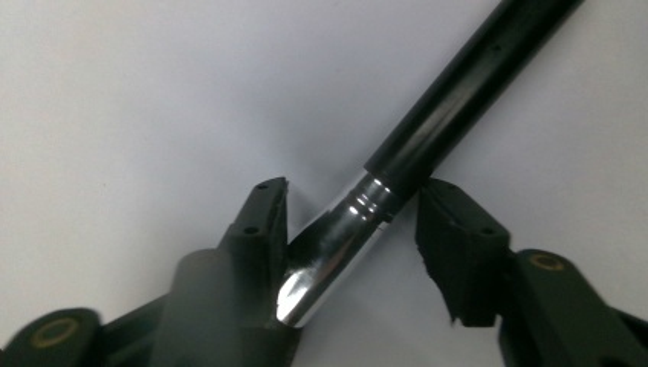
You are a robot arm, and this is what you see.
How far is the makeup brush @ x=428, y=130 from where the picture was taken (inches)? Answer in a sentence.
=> From where the picture was taken, the makeup brush @ x=428, y=130 is about 3.5 inches away.
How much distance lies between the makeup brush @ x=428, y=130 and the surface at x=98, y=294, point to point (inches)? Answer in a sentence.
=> Measured point to point, the makeup brush @ x=428, y=130 and the surface at x=98, y=294 are 5.5 inches apart.
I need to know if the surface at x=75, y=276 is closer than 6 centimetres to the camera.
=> no
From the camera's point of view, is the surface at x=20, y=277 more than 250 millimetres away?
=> no
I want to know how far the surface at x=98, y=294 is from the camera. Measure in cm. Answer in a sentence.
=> The range from the camera to the surface at x=98, y=294 is 13.4 centimetres.
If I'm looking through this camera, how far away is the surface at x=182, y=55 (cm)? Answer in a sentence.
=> The surface at x=182, y=55 has a depth from the camera of 11.4 centimetres.
